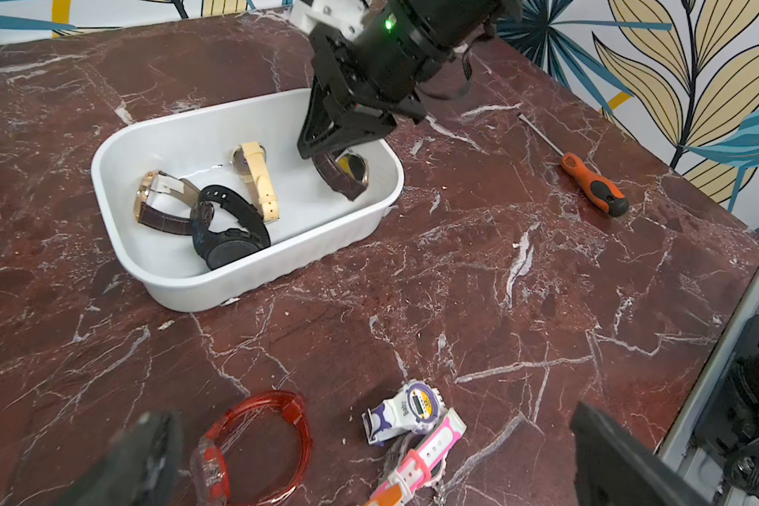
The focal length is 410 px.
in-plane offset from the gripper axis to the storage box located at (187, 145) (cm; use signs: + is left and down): (+17.9, +4.8)
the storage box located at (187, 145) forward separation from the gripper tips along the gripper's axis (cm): 30.6
